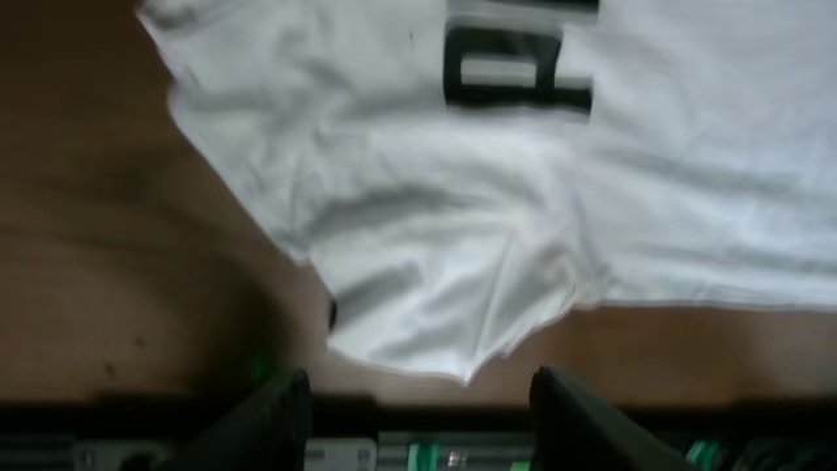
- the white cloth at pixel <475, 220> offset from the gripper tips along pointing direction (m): 0.172
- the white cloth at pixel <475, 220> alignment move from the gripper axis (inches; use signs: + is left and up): (-1.3, -1.4)
